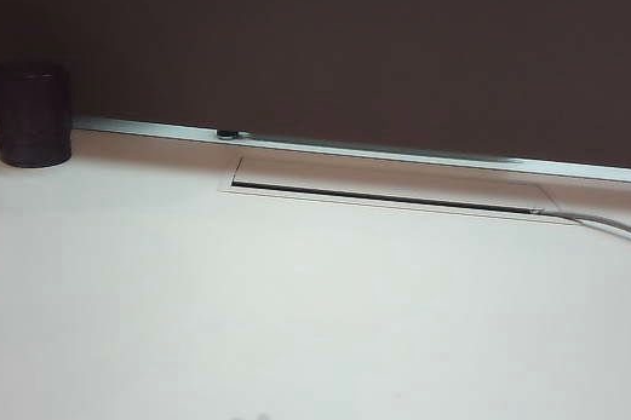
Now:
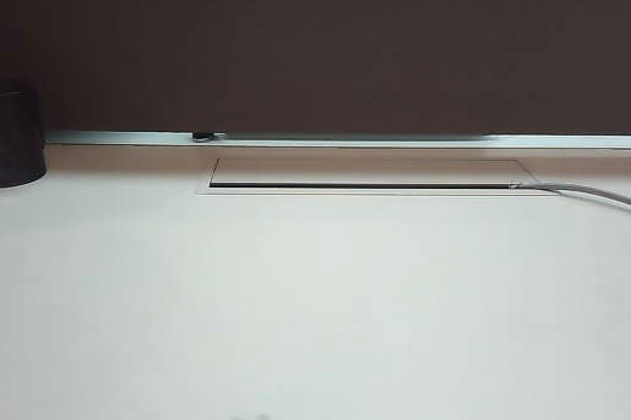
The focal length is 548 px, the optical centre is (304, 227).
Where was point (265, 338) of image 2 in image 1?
[278, 341]
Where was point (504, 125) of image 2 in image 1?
[528, 149]
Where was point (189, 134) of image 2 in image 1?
[214, 131]
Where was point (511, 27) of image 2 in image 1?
[545, 53]
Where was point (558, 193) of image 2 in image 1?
[579, 222]
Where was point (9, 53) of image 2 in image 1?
[45, 36]
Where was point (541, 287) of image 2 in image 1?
[556, 315]
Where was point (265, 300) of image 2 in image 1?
[280, 303]
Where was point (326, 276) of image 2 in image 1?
[342, 285]
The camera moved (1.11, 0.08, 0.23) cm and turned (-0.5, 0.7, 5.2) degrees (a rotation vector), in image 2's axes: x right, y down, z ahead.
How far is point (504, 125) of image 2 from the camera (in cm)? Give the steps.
Same point in image 1: (528, 149)
Lens distortion: small
Corrected for the turn = (528, 149) rotated by (0.5, -0.7, -5.2) degrees = (512, 125)
Disparity in x = 512 - 504 = 8 px, too small to triangulate
Depth by eye ~ 70.6 cm
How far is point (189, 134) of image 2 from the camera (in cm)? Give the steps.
Same point in image 1: (214, 131)
Lens distortion: small
Corrected for the turn = (214, 131) rotated by (0.5, -0.7, -5.2) degrees = (198, 135)
Disparity in x = 198 - 189 = 9 px, too small to triangulate
Depth by eye ~ 71.3 cm
